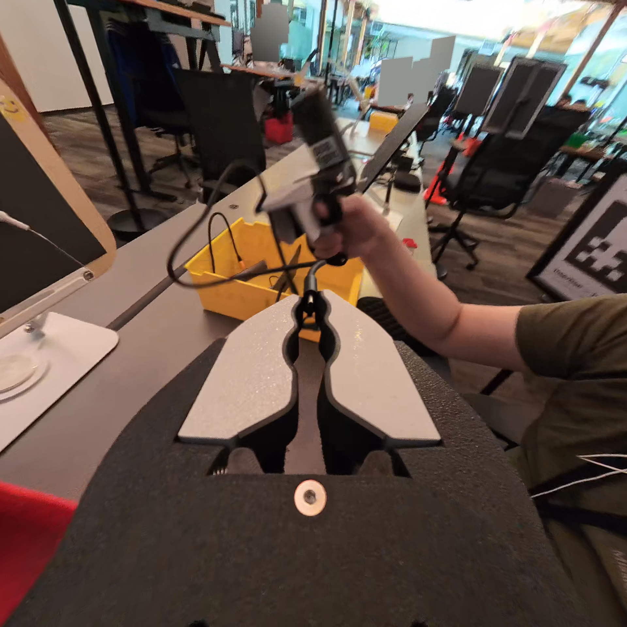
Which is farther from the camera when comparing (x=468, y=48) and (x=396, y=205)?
(x=468, y=48)

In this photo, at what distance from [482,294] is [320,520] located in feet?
7.555

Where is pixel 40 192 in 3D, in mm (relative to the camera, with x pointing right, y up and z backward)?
(-312, 139, -301)

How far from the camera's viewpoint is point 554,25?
4434 millimetres

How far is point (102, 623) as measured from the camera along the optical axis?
0.036 meters

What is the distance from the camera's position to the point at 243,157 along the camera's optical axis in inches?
56.32

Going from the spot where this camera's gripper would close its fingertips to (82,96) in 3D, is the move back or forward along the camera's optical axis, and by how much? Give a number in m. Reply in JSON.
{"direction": "forward", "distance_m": 3.917}

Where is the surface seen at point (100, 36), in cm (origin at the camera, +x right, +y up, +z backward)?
(-136.3, 177.2, -168.1)

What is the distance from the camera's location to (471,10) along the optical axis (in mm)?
4609

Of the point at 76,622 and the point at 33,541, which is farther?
the point at 33,541

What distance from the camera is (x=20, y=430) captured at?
1.037 ft

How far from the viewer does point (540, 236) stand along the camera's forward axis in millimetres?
2922

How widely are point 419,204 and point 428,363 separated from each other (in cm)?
96.5

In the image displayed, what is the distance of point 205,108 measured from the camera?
1209mm

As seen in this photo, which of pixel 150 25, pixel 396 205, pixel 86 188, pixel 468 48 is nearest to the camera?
pixel 396 205

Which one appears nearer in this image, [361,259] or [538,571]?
[538,571]

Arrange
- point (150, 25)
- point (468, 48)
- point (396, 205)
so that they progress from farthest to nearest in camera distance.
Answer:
point (468, 48) > point (150, 25) > point (396, 205)

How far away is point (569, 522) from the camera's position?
0.303 metres

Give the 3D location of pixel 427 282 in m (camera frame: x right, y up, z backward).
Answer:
(0.178, 0.049, -0.412)

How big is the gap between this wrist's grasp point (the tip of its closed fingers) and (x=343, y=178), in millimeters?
200

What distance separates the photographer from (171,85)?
2.432 metres

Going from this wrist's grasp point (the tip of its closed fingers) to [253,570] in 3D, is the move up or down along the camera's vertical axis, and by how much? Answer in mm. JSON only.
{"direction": "down", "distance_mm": 49}

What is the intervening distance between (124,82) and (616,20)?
277.18 inches

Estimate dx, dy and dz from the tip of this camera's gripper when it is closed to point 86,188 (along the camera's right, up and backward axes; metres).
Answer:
(-1.990, 1.086, -2.162)

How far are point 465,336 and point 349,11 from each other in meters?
7.208

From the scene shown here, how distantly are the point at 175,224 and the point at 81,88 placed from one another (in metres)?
5.583

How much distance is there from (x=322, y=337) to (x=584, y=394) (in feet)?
1.393
